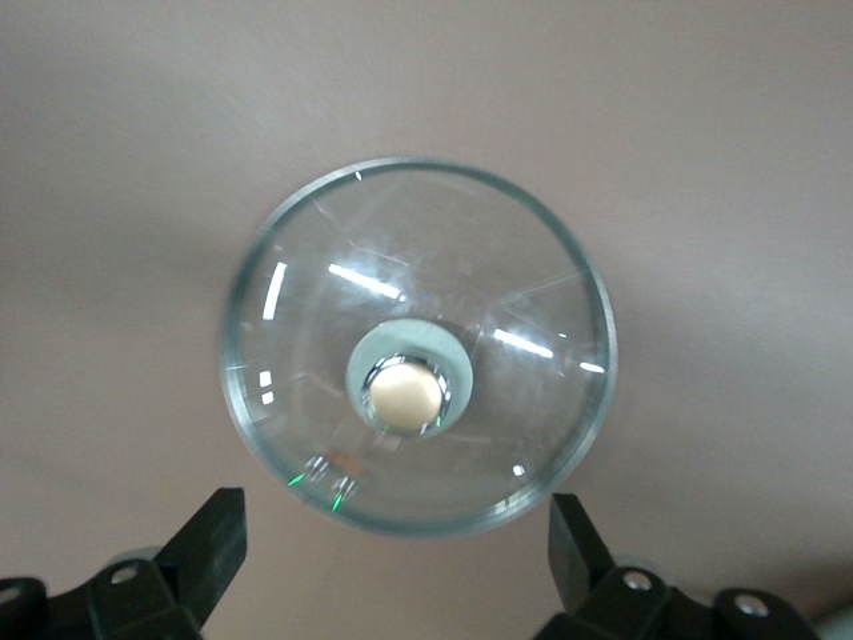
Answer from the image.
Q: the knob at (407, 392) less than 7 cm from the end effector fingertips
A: no
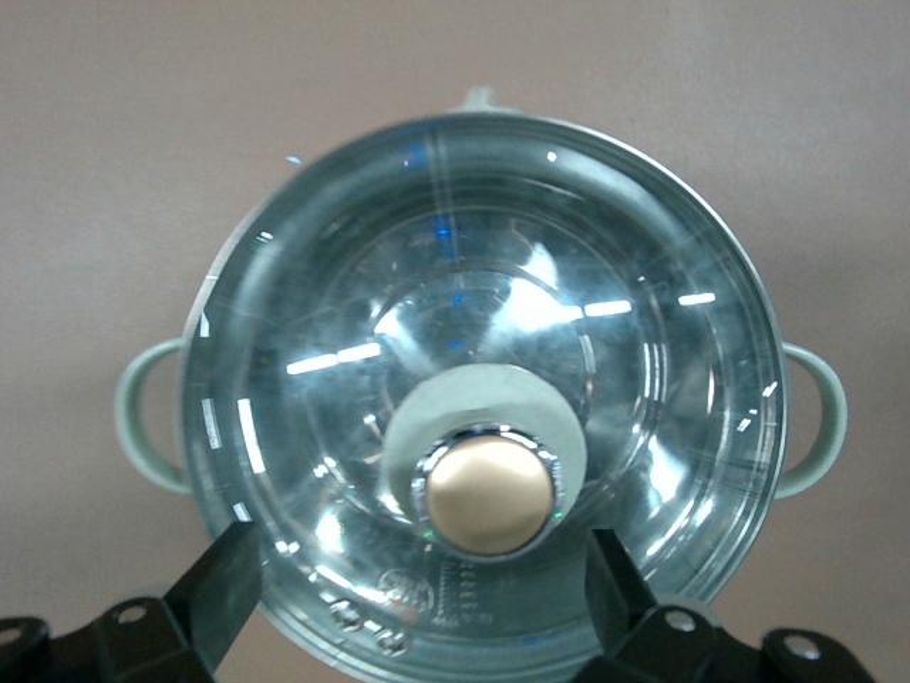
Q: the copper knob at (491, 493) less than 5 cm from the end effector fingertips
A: yes
